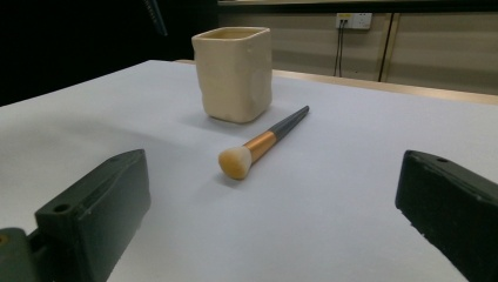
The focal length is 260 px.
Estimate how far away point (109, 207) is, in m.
0.060
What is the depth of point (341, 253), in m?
0.171
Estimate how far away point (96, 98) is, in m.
0.465
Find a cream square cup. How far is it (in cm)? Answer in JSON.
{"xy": [233, 49], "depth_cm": 28.3}
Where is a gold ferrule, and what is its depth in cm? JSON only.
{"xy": [260, 143], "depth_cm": 26.7}
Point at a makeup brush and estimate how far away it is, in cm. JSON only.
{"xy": [237, 158], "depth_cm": 23.3}
